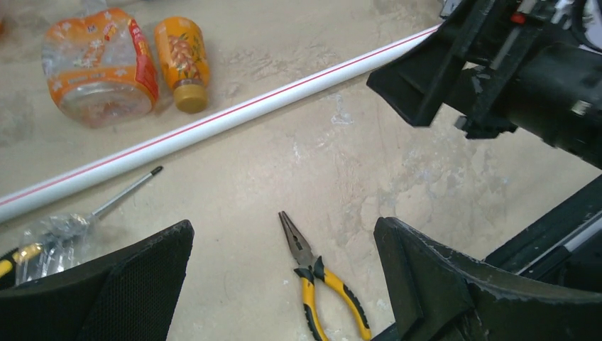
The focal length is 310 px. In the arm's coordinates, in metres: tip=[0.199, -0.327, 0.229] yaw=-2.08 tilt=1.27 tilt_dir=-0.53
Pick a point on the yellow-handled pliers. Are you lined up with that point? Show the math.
Yellow-handled pliers: at (312, 269)
Spot straight below the gripper: (286, 274)
Gap right in the picture ≈ 0.028 m
Gap up in the picture ≈ 0.004 m
Picture right, in the arm's axes = (cos(yaw), sin(yaw)) = (cos(-2.08), sin(-2.08)) = (-0.487, -0.873)
Picture up, in the arm's axes = (-sin(yaw), cos(yaw)) = (0.873, -0.487)
Move = gap right × picture right + gap up × picture up = 0.028 × (-0.487, -0.873) + 0.004 × (0.873, -0.487) = (-0.010, -0.026) m
Target = tip + move = (0.199, -0.327) + (-0.010, -0.026) = (0.189, -0.353) m
Length of the move = √((-0.010)² + (-0.026)²) = 0.028 m
Lined up (within 0.02 m)? 0.028 ≥ 0.02, so no
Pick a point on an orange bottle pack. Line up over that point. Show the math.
Orange bottle pack: at (178, 35)
Spot straight below the gripper: (286, 274)
Gap right in the picture ≈ -0.145 m
Gap up in the picture ≈ 0.275 m
Picture right, in the arm's axes = (cos(yaw), sin(yaw)) = (cos(-2.08), sin(-2.08)) = (-0.487, -0.873)
Picture up, in the arm's axes = (-sin(yaw), cos(yaw)) = (0.873, -0.487)
Move = gap right × picture right + gap up × picture up = -0.145 × (-0.487, -0.873) + 0.275 × (0.873, -0.487) = (0.311, -0.007) m
Target = tip + move = (0.199, -0.327) + (0.311, -0.007) = (0.510, -0.334) m
Length of the move = √(0.311² + (-0.007)²) = 0.311 m
Lined up to begin with (within 0.02 m)? 0.311 ≥ 0.02, so no
